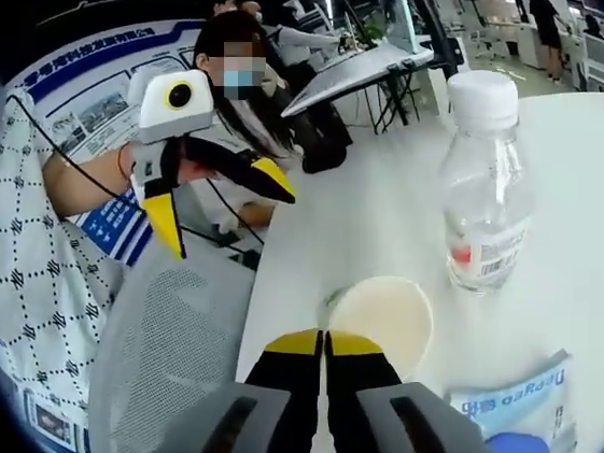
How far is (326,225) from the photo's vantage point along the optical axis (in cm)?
32.5

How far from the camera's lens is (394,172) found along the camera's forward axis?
320 millimetres

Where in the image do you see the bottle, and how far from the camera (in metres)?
(486,201), 0.080 metres

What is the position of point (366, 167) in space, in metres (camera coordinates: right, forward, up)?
(0.109, 0.367, 0.102)

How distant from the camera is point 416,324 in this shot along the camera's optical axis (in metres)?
0.111

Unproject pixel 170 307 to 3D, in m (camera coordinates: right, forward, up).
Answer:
(-0.173, 0.246, -0.103)

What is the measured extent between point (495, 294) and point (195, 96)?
0.329 meters

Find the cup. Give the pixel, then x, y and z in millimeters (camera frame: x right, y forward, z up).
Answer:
(381,315), at (43, 113, -49)

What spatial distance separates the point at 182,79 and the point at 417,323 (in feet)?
0.851

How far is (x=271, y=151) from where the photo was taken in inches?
27.11

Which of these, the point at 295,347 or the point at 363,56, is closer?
the point at 295,347

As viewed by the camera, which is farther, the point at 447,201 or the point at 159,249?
the point at 159,249

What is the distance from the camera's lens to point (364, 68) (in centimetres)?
30.5

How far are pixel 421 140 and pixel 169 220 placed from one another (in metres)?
0.389

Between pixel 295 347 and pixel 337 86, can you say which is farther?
pixel 337 86

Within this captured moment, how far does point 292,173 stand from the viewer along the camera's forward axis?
0.499 meters

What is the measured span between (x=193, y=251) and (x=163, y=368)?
0.560ft

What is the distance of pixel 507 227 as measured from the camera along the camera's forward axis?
0.258ft

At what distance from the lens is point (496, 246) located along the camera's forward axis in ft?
0.290

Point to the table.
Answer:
[602, 184]
